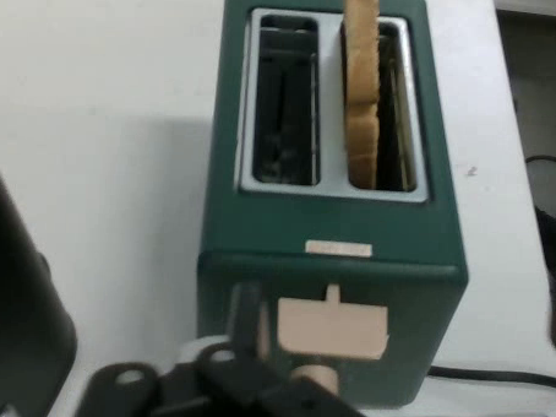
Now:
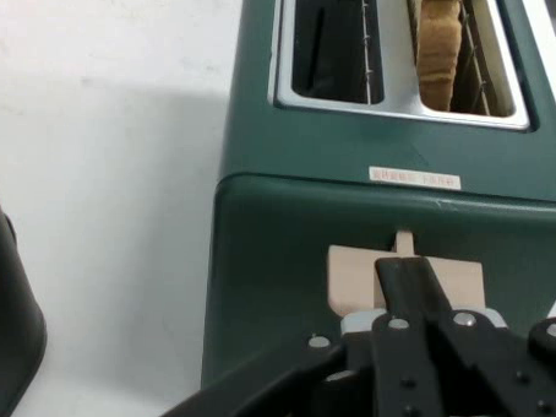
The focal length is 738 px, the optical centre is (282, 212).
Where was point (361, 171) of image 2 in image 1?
[300, 244]
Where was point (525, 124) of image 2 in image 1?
[425, 197]
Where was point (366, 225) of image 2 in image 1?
[305, 282]
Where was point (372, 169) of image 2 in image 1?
[308, 242]
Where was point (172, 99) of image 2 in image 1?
[166, 125]
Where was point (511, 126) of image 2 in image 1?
[413, 200]
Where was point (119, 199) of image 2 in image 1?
[126, 220]
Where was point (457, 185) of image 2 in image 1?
[369, 253]
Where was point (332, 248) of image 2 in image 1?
[281, 300]
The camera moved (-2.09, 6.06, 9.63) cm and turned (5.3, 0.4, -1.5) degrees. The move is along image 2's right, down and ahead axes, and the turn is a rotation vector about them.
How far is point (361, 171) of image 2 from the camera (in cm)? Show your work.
Same point in image 1: (300, 244)
Lens distortion: small
With the camera's turn undone = (300, 244) rotated by (-5.3, -0.4, 1.5) degrees = (293, 313)
Shift in y = 313 - 171 = 142 px
Pixels from centre = 313 - 212 = 101 px
Depth = (focal length · move down - pixels from centre · move ahead) / shift = (738 · 6.06 - 101 · 9.63) / 142 = (4472.28 - 972.63) / 142 = 3499.65 / 142 = 24.6 cm
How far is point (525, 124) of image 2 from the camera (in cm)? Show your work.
Same point in image 1: (425, 197)
Lens distortion: small
With the camera's turn undone = (425, 197) rotated by (-5.3, -0.4, 1.5) degrees = (419, 269)
Shift in y = 269 - 124 = 145 px
Pixels from centre = 269 - 212 = 57 px
Depth = (focal length · move down - pixels from centre · move ahead) / shift = (738 · 6.06 - 57 · 9.63) / 145 = (4472.28 - 548.91) / 145 = 3923.37 / 145 = 27.1 cm
